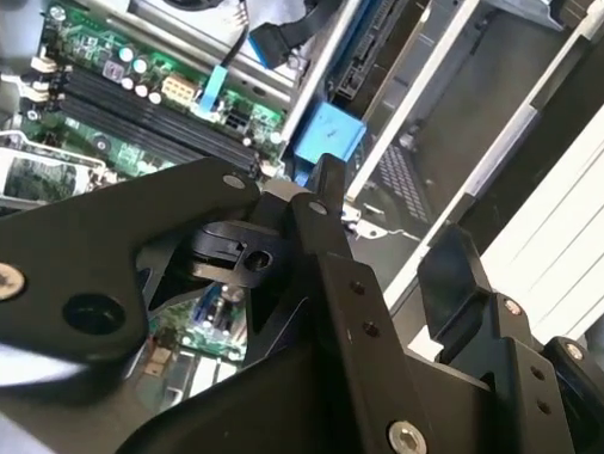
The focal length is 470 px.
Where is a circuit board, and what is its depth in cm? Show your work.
Location: (79, 38)
Opposite edges: (153, 103), (175, 59)
Size in the image = √((175 - 153)² + (103 - 59)²) = 49 px
Physical size ≈ 3.2 cm
Depth = focal length · physical size / size in the image = 470 · 3.2 / 49 = 30.7 cm
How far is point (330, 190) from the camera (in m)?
0.127
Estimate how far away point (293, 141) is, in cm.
20.9
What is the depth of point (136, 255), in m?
0.075
